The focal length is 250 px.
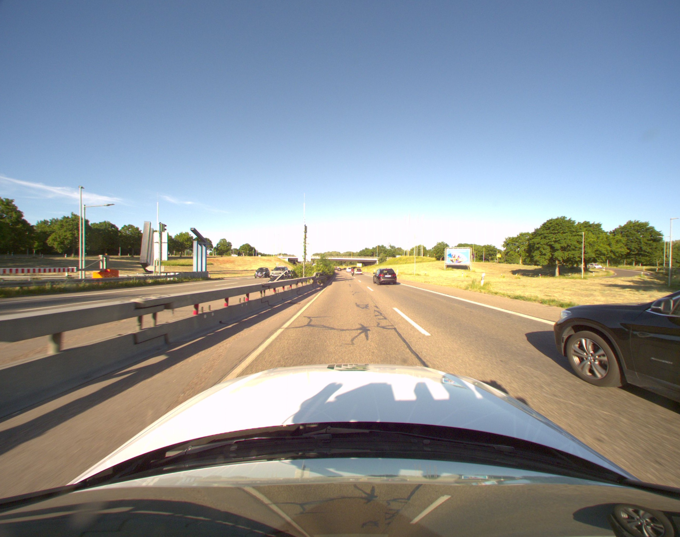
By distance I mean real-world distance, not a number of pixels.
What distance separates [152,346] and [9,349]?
1.99m

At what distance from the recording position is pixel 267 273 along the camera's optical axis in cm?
3819

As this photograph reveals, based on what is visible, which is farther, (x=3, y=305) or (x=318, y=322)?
(x=3, y=305)

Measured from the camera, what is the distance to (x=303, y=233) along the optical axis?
25.9 m

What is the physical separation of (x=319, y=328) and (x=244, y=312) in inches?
115

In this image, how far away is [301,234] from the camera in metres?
25.8

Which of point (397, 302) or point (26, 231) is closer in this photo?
point (397, 302)

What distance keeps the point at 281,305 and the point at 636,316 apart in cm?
951

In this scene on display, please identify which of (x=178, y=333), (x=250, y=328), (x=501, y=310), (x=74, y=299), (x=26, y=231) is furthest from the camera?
(x=26, y=231)

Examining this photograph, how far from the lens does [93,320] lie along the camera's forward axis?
3.48 m

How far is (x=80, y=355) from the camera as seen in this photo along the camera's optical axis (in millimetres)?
3427

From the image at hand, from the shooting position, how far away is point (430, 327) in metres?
6.45

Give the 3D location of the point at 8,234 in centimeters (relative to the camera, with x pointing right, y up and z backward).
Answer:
(-4117, 394, -3115)

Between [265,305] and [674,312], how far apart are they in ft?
31.8

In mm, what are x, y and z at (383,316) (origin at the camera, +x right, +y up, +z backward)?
(1199, -1516, -7845)

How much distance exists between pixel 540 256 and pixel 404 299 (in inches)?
2530

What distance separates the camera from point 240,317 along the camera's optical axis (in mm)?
7366

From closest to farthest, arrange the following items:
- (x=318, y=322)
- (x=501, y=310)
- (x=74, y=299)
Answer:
(x=318, y=322)
(x=501, y=310)
(x=74, y=299)

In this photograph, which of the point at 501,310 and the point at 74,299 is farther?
the point at 74,299

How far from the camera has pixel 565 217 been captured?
57.1 metres

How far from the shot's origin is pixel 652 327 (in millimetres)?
2592

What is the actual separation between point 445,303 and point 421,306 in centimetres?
130

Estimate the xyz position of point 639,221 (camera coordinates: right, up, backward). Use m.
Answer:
(89.25, 13.58, -77.16)
